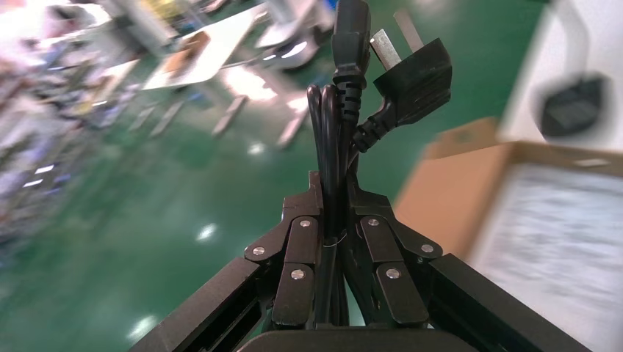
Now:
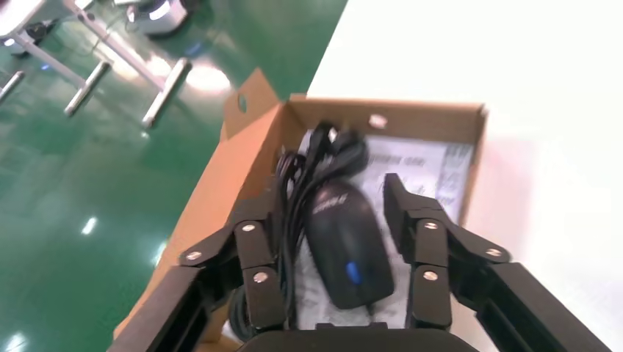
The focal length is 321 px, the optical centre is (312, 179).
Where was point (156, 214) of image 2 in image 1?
hidden
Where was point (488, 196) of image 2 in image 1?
out of view
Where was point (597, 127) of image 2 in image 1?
out of view
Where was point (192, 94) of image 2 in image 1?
hidden
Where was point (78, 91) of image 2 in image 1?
[223, 118]
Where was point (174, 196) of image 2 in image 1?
hidden
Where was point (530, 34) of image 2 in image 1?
out of view
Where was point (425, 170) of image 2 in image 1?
out of view
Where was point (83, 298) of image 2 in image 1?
hidden
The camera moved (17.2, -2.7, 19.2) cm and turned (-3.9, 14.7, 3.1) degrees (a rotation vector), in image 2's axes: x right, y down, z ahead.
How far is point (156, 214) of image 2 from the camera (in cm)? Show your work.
In image 1: hidden, so can't triangulate
Depth by eye ~ 147.8 cm
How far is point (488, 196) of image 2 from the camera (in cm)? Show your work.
In image 1: out of view, so can't triangulate
Depth by eye ~ 25.0 cm
